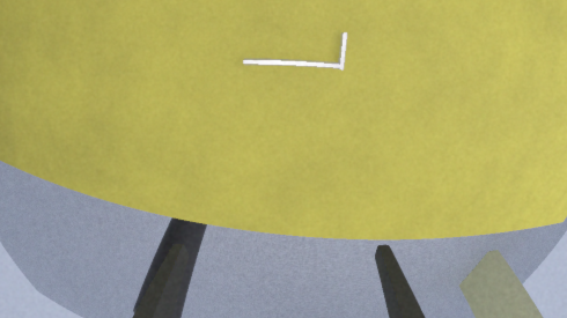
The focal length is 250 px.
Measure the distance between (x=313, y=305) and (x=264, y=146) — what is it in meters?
2.14

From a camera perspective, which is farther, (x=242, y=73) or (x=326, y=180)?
(x=326, y=180)

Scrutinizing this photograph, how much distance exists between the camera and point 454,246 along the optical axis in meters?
1.56

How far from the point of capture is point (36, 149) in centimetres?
19.7

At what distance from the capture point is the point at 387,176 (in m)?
0.21

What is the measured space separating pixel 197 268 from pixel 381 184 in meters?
1.76

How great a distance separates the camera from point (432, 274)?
1747 millimetres

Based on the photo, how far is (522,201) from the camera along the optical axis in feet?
0.77

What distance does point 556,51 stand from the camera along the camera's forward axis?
0.13 m

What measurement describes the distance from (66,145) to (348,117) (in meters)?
0.28

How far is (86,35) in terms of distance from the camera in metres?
0.14

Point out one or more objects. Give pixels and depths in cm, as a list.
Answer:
- hex key (304,63): 15.6 cm

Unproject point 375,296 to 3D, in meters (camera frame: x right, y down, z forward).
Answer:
(0.781, 1.236, 1.854)

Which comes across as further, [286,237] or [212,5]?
[286,237]

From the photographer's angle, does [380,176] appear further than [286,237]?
No

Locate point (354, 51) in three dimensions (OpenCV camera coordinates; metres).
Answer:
(0.048, -0.075, 0.155)

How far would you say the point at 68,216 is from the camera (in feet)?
4.73

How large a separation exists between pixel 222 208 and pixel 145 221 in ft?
4.85
